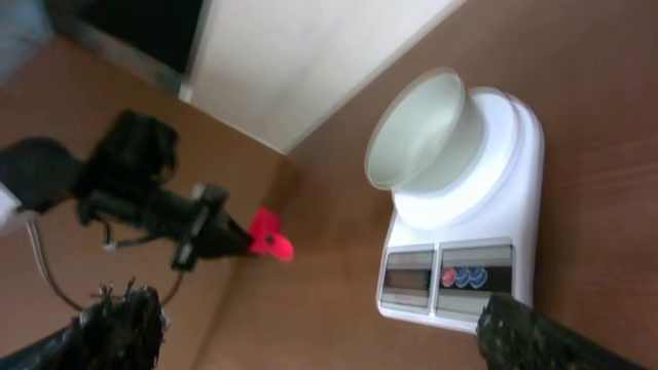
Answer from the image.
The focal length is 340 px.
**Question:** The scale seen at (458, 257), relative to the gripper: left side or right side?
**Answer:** right

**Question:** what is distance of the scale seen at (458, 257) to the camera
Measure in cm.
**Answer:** 26.9 cm

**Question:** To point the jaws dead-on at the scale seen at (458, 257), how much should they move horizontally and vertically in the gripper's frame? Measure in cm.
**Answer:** 10.6 cm right, 9.4 cm down

